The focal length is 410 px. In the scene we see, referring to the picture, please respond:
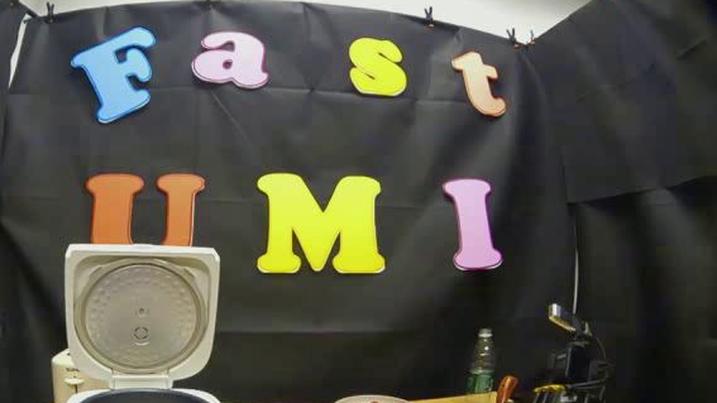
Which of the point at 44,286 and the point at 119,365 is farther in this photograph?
the point at 44,286

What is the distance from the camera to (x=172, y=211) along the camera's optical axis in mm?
928

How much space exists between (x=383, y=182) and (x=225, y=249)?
0.48 m

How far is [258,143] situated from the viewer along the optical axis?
3.417 ft

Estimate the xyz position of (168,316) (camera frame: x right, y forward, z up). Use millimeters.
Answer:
(-264, 505, -187)

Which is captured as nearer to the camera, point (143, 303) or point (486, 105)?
point (143, 303)

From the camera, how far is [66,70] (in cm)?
90.0

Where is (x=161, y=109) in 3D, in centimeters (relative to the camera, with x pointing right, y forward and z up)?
(-50.8, 98.3, 30.4)

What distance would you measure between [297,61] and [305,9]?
0.25 m

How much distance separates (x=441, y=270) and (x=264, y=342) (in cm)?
52.7

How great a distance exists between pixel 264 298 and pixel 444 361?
539mm

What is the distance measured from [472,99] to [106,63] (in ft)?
3.69

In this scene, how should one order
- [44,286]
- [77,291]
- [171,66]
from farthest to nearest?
[171,66], [44,286], [77,291]

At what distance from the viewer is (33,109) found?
2.697 feet

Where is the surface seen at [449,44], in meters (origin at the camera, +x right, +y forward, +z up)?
(0.380, 1.338, 0.625)

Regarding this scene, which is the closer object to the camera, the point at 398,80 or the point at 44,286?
the point at 44,286

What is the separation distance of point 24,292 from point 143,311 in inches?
22.27

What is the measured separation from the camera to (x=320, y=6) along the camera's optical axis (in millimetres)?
1226

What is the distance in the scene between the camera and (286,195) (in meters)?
1.03

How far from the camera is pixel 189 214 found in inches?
36.97

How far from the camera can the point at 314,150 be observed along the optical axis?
1.08 metres

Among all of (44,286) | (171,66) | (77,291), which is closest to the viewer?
(77,291)

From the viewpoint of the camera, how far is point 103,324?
1.471ft
